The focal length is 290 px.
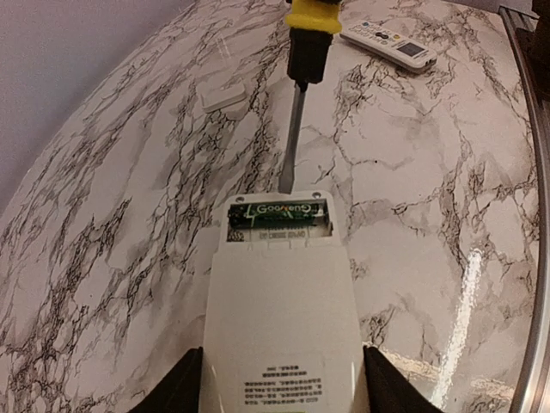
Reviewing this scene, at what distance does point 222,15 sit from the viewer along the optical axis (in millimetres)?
492

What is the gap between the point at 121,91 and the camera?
1.374 feet

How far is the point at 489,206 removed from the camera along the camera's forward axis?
198mm

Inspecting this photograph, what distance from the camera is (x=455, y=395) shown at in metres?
0.142

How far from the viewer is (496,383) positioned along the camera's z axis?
13.6 centimetres

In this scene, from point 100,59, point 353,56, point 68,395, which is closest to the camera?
point 68,395

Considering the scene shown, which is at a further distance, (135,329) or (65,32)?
(65,32)

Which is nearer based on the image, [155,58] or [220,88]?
[220,88]

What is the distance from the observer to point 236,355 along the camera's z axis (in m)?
0.086

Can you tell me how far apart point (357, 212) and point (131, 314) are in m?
0.208

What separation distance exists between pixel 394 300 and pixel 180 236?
0.182 meters

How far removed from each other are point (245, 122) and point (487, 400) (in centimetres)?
33.0

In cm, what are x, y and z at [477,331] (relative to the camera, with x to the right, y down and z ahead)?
(13.6, 8.2, 15.8)

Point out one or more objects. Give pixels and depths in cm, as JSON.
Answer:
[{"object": "green battery", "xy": [279, 214], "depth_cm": 13.0}, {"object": "small cover plate", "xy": [222, 95], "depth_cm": 32.5}]

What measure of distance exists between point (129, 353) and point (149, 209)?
13.8 cm

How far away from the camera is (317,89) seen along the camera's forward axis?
0.304m

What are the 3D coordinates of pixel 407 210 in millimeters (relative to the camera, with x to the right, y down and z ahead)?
(100, -2, 214)

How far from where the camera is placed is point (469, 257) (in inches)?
7.25
